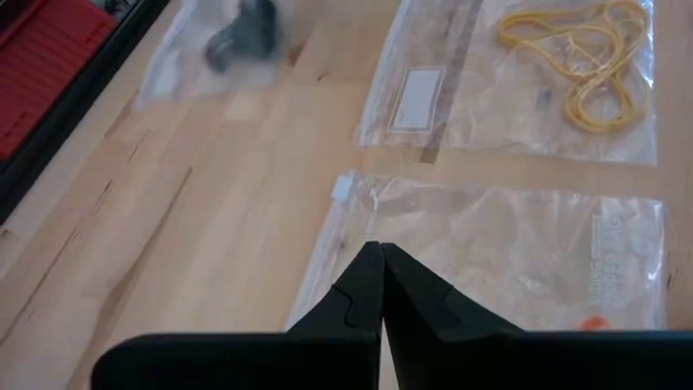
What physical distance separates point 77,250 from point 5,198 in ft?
0.401

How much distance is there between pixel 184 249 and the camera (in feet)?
0.756

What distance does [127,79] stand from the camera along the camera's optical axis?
358mm

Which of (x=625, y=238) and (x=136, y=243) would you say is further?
(x=136, y=243)

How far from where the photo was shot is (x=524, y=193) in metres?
0.177

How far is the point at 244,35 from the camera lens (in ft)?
1.070

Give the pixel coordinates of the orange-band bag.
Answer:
[487, 255]

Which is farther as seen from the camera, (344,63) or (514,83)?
(344,63)

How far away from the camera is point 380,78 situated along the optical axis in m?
0.245

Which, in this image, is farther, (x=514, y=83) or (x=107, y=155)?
(x=107, y=155)

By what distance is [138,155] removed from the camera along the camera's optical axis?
29.4 centimetres

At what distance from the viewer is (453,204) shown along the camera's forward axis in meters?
0.187

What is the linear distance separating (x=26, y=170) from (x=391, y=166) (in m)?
0.346

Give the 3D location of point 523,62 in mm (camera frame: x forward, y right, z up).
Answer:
(214, 107, 84)

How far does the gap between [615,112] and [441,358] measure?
0.192m

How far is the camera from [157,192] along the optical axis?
0.265 metres

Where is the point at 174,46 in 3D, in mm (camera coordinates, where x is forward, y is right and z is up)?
(359, -180, 158)

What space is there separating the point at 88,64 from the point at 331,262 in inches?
14.21
